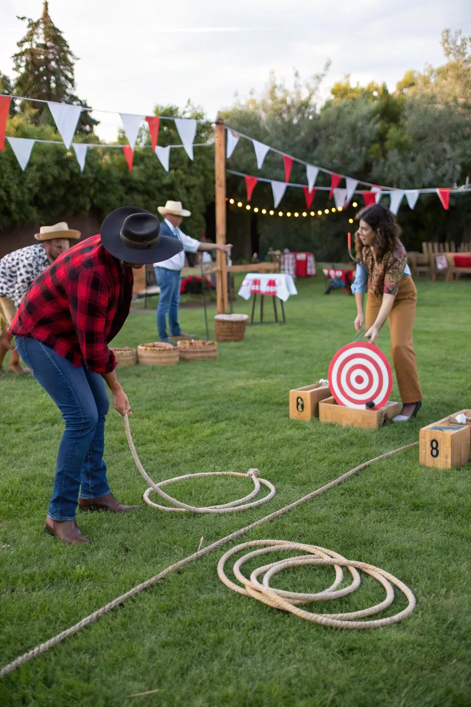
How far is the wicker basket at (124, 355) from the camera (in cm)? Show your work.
Opposite edges: (113, 351), (137, 351)
Physical span ~ 29.6 cm
Span in the image = 137 - 113 = 24 px
Focal length ~ 630 px
Depth = focal length * physical span / span in the image = 630 * 29.6 / 24 = 777.0 cm
